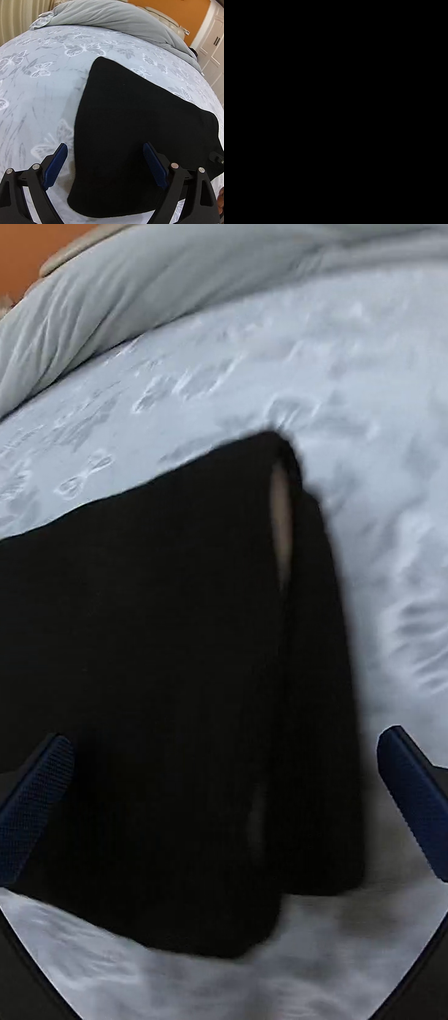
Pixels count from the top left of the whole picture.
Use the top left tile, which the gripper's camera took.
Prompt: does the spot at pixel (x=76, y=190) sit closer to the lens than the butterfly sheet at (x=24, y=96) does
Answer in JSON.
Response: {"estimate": true}

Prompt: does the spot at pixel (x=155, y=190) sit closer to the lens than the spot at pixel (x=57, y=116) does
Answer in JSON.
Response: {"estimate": true}

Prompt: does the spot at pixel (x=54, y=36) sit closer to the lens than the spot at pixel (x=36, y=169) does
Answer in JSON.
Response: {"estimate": false}

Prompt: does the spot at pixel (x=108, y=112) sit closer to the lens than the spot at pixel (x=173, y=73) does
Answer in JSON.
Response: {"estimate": true}

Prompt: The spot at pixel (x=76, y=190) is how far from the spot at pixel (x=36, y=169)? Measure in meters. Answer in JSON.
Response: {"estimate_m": 0.065}

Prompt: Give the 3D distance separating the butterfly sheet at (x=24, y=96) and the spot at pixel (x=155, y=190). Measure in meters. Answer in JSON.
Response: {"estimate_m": 0.272}

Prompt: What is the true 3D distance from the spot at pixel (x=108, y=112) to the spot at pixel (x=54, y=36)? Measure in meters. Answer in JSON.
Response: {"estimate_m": 0.487}

